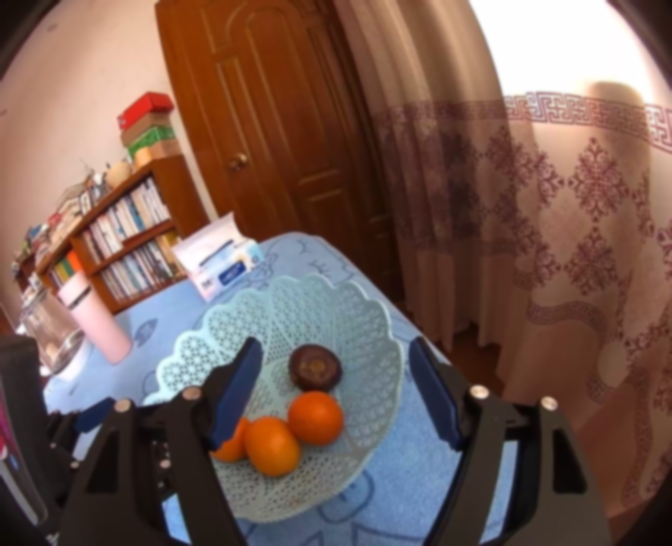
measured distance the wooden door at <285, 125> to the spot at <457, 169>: 71.0 cm.
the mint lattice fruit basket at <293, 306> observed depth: 25.1 cm.
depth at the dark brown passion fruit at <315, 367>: 18.9 cm.
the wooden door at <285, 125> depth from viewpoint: 94.2 cm.
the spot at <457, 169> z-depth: 65.0 cm.
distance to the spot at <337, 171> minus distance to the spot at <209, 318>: 80.6 cm.
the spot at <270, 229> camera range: 116.0 cm.
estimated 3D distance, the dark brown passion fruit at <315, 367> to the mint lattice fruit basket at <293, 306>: 7.8 cm.
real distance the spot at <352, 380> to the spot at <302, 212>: 101.8 cm.
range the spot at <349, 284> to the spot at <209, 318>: 14.9 cm.
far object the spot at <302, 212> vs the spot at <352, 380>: The spot at <302, 212>.
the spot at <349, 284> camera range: 21.1 cm.
